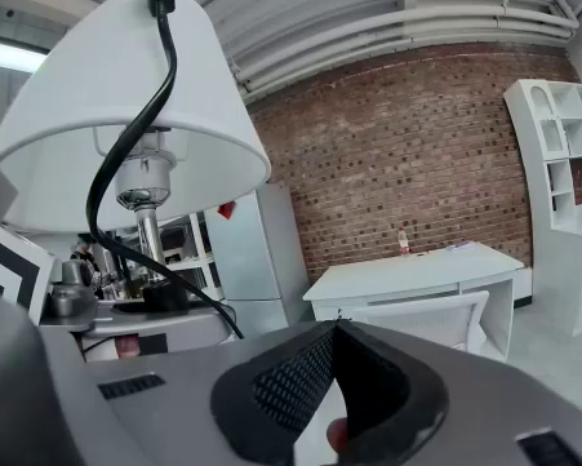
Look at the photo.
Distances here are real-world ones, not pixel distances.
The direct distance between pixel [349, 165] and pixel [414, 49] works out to 1.27 meters.
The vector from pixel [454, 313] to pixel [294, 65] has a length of 1.98 meters.
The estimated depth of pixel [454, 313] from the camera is 0.46 meters.
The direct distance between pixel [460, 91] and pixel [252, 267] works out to 2.16 meters.
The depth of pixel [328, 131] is 1.56 meters.
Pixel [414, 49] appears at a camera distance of 1.08 meters.
